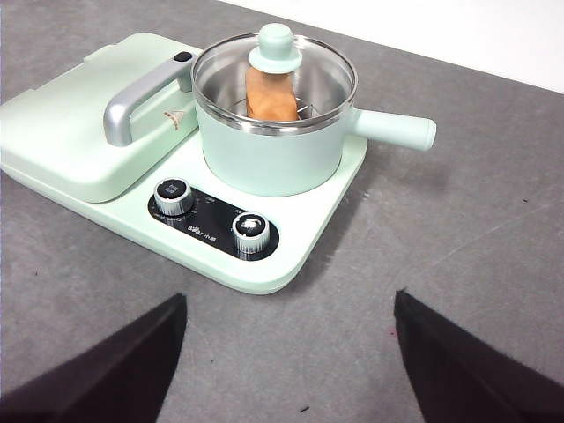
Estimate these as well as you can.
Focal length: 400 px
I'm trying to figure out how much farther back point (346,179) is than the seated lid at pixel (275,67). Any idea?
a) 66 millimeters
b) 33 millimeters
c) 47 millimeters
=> a) 66 millimeters
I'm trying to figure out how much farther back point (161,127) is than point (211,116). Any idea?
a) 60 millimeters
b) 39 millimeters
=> a) 60 millimeters
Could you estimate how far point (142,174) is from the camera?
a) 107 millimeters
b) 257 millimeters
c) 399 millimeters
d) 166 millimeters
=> c) 399 millimeters
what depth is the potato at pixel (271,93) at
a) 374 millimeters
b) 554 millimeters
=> a) 374 millimeters
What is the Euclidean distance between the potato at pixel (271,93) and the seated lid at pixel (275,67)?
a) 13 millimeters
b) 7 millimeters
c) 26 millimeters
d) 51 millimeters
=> c) 26 millimeters
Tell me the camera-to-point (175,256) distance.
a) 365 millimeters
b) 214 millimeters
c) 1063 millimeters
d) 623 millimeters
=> a) 365 millimeters
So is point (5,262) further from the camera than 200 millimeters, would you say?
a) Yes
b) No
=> a) Yes
